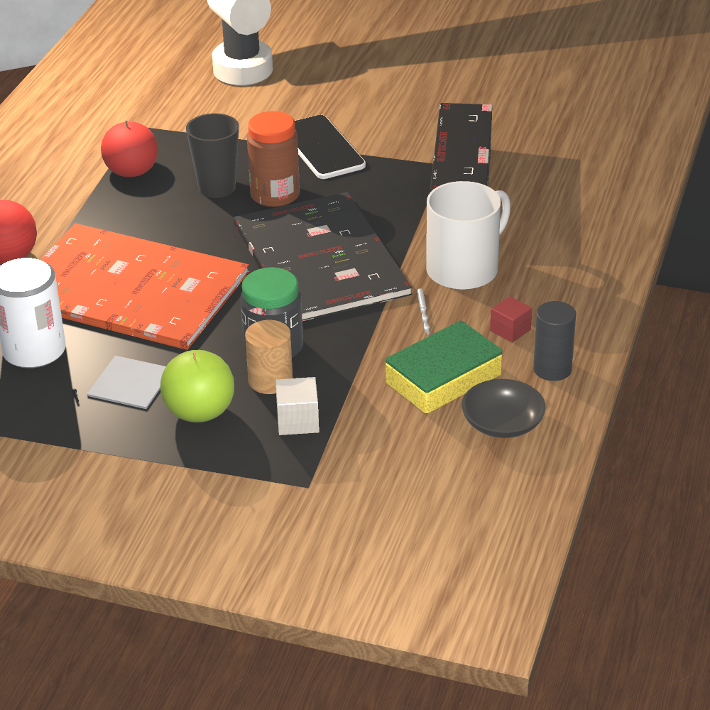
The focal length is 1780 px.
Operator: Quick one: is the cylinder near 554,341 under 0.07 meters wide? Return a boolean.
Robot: true
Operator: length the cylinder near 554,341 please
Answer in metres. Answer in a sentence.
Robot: The estimate for the length of the cylinder near 554,341 is 0.09 meters.
